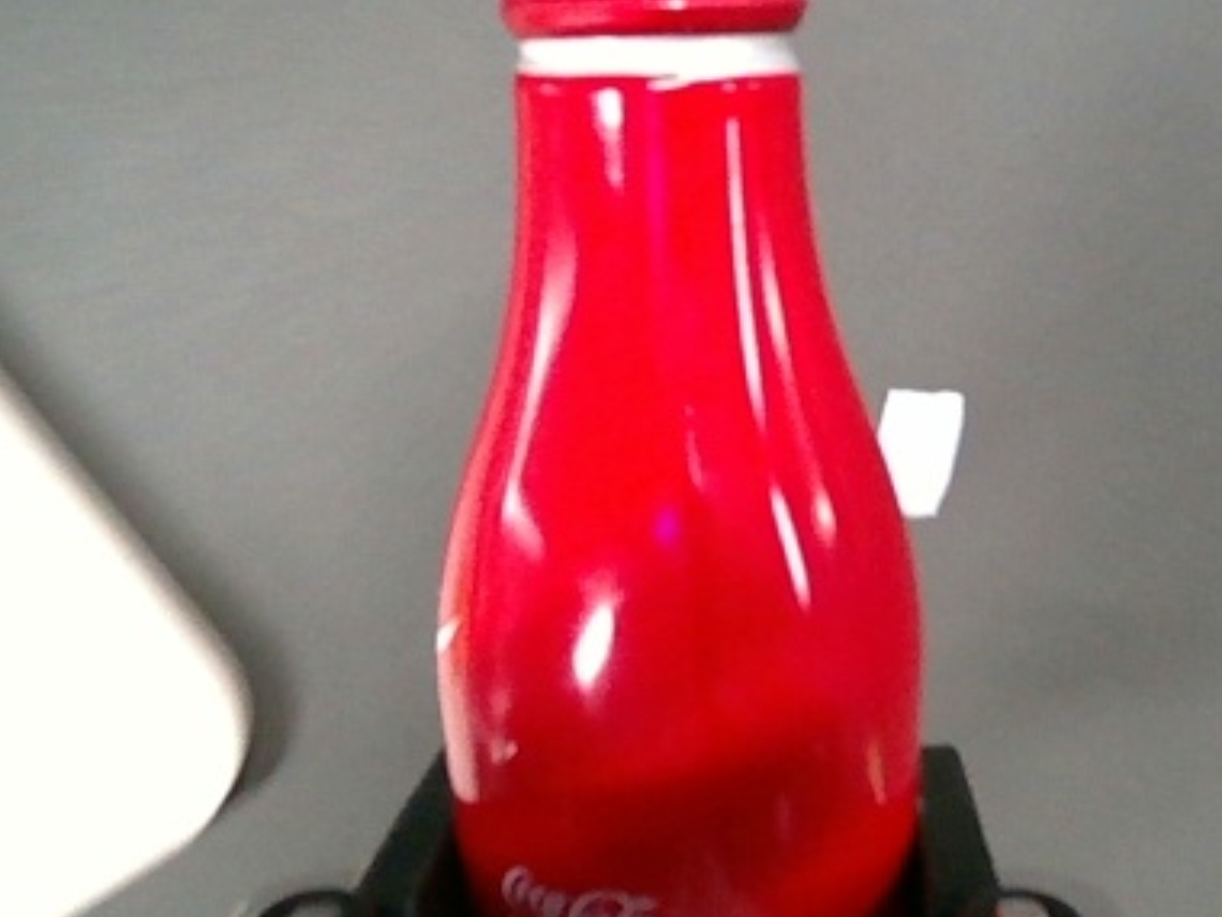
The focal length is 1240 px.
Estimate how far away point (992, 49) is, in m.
0.262
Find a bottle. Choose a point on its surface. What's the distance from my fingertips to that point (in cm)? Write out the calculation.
Where the fingertips would meet: at (682, 807), depth ≈ 15.5 cm
Bottle: at (676, 603), depth ≈ 10.3 cm
Forward = object depth − fingertip depth = 10.3 − 15.5 = -5.2 cm
Right of the fingertips ≈ 0.3 cm
Down from the fingertips ≈ -3.5 cm
Total distance = √(forward² + right² + down²) = √((-5.2)² + 0.3² + (-3.5)²) = 6.3 cm
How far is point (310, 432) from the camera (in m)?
0.284
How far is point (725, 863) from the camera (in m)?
0.108
